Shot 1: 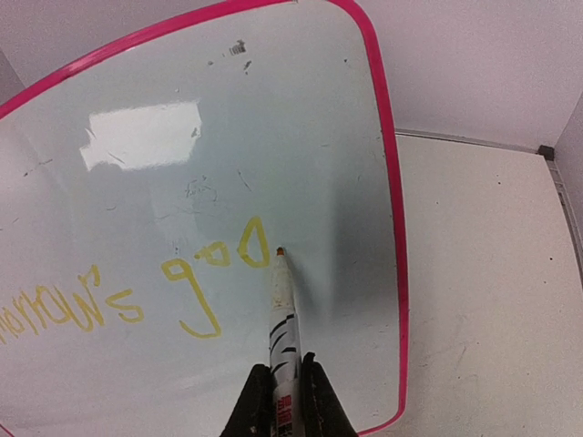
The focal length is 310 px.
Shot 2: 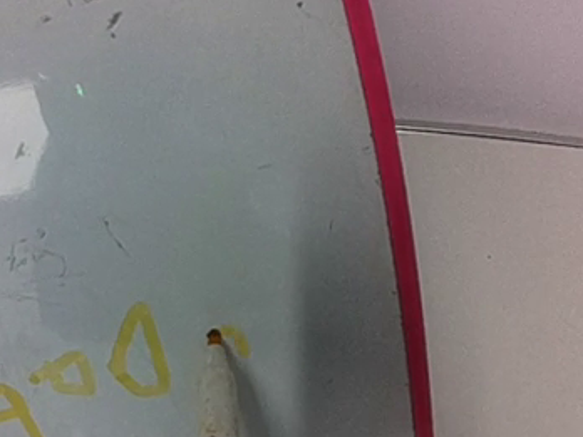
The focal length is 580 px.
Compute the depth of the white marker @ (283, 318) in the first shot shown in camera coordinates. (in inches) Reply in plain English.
Seen from the camera, the white marker @ (283, 318) in the first shot shown lies at a depth of 4.0 inches.

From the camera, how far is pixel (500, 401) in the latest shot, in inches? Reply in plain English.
Looking through the camera, pixel (500, 401) in the latest shot is about 12.2 inches away.

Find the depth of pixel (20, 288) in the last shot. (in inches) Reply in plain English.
The camera depth at pixel (20, 288) in the last shot is 4.7 inches.

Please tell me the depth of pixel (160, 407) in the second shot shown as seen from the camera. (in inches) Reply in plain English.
Seen from the camera, pixel (160, 407) in the second shot shown lies at a depth of 5.4 inches.

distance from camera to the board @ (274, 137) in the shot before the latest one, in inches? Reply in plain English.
The camera depth at the board @ (274, 137) in the shot before the latest one is 4.9 inches.

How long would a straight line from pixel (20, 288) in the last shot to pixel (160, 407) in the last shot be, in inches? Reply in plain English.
The real-world distance between pixel (20, 288) in the last shot and pixel (160, 407) in the last shot is approximately 1.8 inches.

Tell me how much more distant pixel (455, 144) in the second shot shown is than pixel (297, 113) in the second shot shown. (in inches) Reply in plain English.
The additional distance from the camera to pixel (455, 144) in the second shot shown, beyond pixel (297, 113) in the second shot shown, is 13.0 inches.

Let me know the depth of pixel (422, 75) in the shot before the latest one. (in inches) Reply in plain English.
Measured from the camera, pixel (422, 75) in the shot before the latest one is 15.0 inches away.

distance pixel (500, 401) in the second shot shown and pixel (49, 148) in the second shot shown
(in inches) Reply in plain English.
A string stretched from pixel (500, 401) in the second shot shown to pixel (49, 148) in the second shot shown would measure 11.3 inches.

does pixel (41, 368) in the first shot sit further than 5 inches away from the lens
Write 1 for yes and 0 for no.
1

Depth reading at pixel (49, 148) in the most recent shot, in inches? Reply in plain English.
Pixel (49, 148) in the most recent shot lies at roughly 4.5 inches from the camera.

